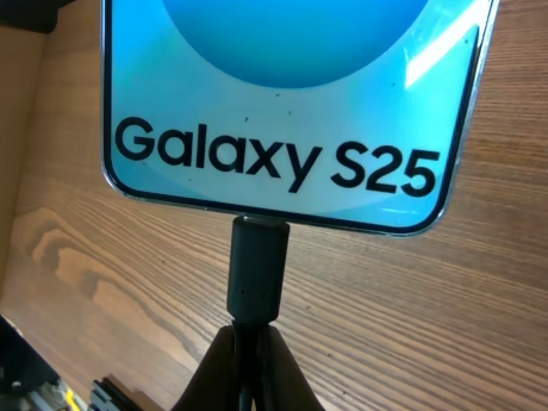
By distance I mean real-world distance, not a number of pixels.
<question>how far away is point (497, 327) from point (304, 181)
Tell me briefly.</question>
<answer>I'd say 0.26 m.</answer>
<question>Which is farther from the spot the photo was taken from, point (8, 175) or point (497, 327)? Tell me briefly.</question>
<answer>It would be point (8, 175).</answer>
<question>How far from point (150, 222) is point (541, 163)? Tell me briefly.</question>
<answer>0.40 m</answer>
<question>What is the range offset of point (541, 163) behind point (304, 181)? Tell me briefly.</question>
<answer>Looks like 0.19 m.</answer>
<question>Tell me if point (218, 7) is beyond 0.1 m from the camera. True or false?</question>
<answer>False.</answer>
